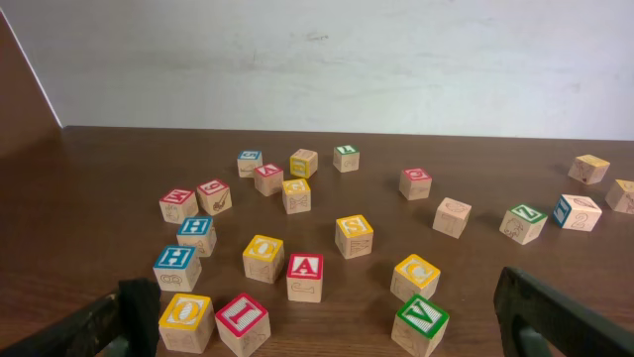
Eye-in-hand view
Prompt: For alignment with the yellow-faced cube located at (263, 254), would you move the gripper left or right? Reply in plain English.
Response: For alignment with the yellow-faced cube located at (263, 254), the direction of travel is left.

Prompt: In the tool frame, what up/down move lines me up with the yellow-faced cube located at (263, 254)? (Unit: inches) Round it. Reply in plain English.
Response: For the arm to point straight at the yellow-faced cube located at (263, 254), its up/down shift in the gripper's frame is 5 inches down.

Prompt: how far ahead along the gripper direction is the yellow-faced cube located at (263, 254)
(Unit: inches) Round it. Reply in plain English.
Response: To be level with the yellow-faced cube located at (263, 254), the gripper must still advance 7 inches.

